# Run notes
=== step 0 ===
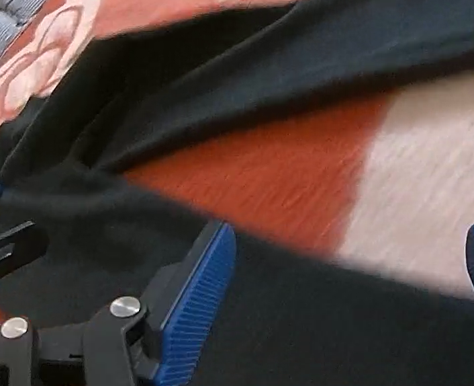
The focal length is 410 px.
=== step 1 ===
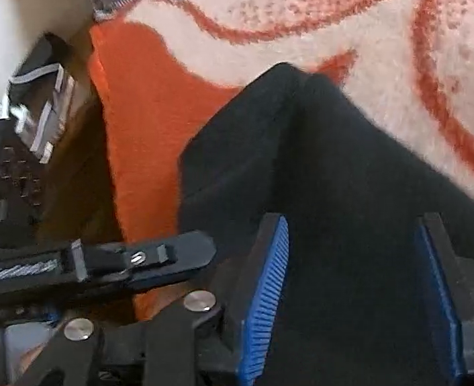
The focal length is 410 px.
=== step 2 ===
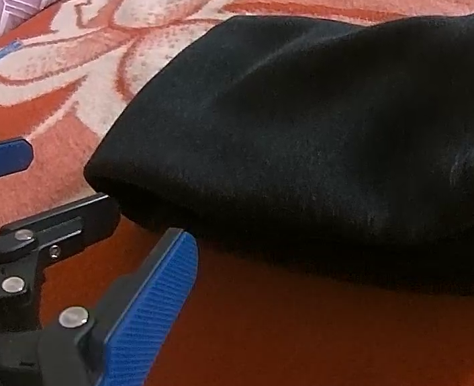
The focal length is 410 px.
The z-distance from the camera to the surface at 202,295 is twenty-one centimetres.
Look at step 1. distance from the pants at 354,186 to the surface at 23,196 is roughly twenty-two centimetres
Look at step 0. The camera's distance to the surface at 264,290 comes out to nineteen centimetres.
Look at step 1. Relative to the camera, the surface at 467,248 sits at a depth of fifteen centimetres.
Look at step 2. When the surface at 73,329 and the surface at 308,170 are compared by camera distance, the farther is the surface at 308,170.
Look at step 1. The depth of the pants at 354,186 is eighteen centimetres.
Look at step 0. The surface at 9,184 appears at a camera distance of forty centimetres.
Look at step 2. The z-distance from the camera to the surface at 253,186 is seventeen centimetres.
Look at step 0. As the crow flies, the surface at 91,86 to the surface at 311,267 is twenty-eight centimetres.
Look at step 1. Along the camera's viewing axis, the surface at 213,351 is eight centimetres out.
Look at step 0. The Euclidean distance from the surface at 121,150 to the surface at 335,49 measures eighteen centimetres.
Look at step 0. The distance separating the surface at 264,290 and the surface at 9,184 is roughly thirty-four centimetres.
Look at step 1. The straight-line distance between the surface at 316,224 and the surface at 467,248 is seven centimetres.
